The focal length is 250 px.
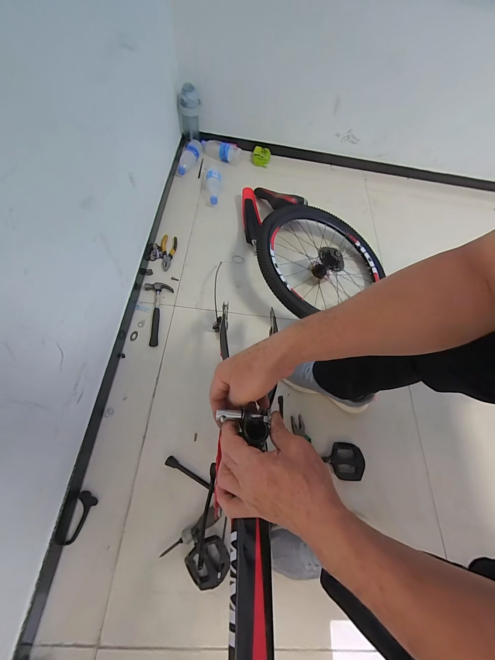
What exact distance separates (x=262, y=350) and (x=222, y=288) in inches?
24.27

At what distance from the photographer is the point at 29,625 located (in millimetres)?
494

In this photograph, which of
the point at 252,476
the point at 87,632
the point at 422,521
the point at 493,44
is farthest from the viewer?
the point at 493,44

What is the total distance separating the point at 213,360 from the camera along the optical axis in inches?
30.88

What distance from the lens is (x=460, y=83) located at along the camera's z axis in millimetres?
1003

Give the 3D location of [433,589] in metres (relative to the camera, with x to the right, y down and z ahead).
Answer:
(0.141, 0.198, 0.190)

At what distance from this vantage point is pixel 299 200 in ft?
3.14

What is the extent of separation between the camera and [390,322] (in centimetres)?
26.5

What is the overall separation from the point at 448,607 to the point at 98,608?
0.69 m

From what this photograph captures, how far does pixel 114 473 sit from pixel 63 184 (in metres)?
1.29

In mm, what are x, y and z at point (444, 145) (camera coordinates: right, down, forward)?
(920, -863, 1166)

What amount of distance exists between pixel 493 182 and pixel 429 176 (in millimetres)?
300

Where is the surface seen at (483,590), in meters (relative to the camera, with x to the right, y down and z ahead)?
(0.184, 0.203, 0.195)

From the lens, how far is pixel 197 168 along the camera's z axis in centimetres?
110.1

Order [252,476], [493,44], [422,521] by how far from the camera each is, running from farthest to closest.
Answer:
[493,44] → [422,521] → [252,476]

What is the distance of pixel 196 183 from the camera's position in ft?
3.61

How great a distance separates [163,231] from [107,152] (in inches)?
22.15

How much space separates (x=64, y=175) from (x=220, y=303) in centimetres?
103.7

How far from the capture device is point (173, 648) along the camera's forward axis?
516 mm

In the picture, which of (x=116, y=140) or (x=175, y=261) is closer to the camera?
(x=175, y=261)

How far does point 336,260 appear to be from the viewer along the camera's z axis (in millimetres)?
856

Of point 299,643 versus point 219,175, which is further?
point 219,175
